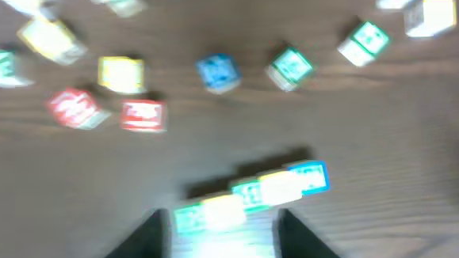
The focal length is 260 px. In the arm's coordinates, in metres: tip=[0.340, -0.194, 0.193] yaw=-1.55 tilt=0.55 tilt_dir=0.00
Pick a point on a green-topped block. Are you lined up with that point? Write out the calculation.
Green-topped block: pixel (289, 69)
Where the gripper would land: (215, 179)
Offset right in the image: about 0.074 m
Offset up in the image: about 0.115 m
Image right, in the arm's axes = (cos(yaw), sin(yaw)) = (cos(-1.55), sin(-1.55)) = (0.021, -1.000)
Image up, in the arm's axes = (-sin(yaw), cos(yaw)) = (1.000, 0.021)
Move = offset right * image right + offset up * image up = 0.074 * (0.021, -1.000) + 0.115 * (1.000, 0.021) = (0.117, -0.072) m
New position = tip + move = (0.340, -0.194) + (0.117, -0.072) = (0.457, -0.266) m
Length of the move = sqrt(0.117^2 + (-0.072)^2) = 0.137 m
Lined up (within 0.02 m)? 0.137 >= 0.02, so no
